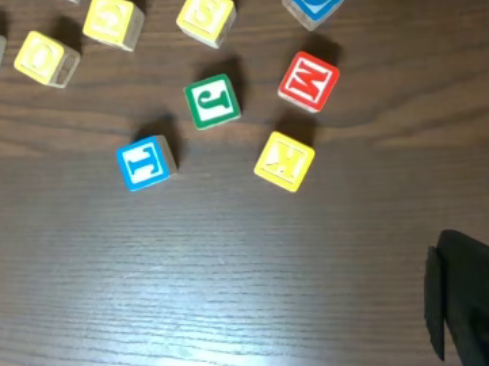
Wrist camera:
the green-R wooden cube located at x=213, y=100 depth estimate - 29.0 centimeters
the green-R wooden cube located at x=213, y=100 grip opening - 3.1 centimeters
